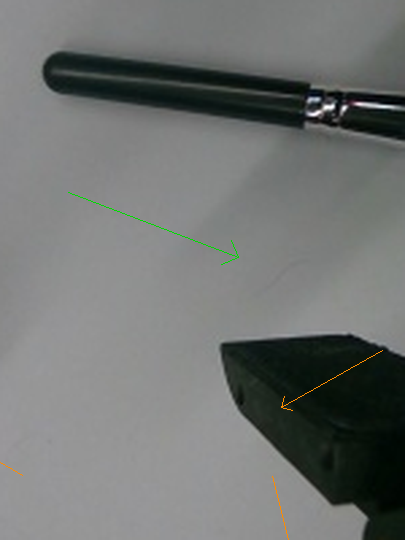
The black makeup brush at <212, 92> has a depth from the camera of 0.148 m.
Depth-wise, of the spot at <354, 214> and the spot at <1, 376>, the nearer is the spot at <354, 214>.
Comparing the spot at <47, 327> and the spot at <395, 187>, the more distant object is the spot at <47, 327>.
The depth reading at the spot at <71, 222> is 0.175 m.
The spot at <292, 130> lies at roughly 0.155 m from the camera.
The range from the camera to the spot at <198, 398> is 0.173 m.
